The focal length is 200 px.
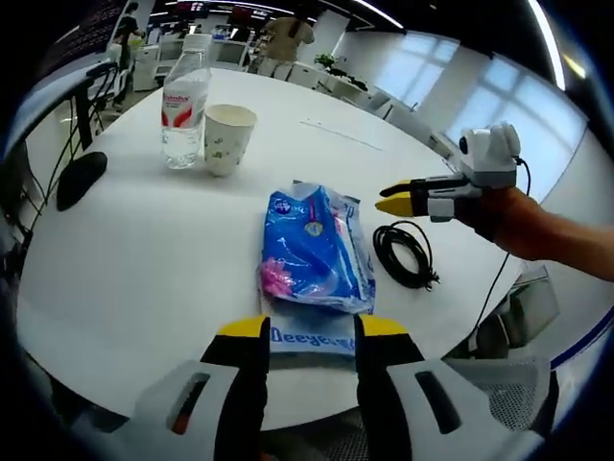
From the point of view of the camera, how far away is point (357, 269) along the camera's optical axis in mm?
217

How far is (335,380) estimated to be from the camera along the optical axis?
0.464 feet

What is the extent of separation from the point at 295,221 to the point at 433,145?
2.470 meters

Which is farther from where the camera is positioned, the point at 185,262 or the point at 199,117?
the point at 199,117

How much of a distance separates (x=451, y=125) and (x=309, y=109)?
2.680 m

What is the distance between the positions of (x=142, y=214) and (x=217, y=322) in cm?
14.1

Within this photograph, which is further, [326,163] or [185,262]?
[326,163]

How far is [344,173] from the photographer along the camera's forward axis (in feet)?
1.237

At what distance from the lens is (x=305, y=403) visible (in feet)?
0.392

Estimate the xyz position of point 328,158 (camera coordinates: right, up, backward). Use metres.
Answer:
(0.031, 0.141, -0.391)

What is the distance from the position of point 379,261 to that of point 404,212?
7.4 centimetres

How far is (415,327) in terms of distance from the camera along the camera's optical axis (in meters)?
0.211

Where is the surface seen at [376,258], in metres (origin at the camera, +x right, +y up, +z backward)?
(0.085, -0.039, -0.261)

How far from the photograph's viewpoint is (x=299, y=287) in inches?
6.01

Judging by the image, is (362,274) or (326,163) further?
(326,163)

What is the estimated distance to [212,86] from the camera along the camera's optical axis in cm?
47.2

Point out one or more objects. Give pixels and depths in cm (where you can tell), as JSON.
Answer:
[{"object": "white round table", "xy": [125, 260]}, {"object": "paper cup", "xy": [229, 137], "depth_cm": 19.6}, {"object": "black cable coil", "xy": [402, 251]}, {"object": "blue tissue pack", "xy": [316, 251], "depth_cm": 18.0}, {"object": "water bottle", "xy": [184, 113]}, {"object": "dark mouse", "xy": [78, 178]}]

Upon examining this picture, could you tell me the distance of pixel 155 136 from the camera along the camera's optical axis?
23.7 cm
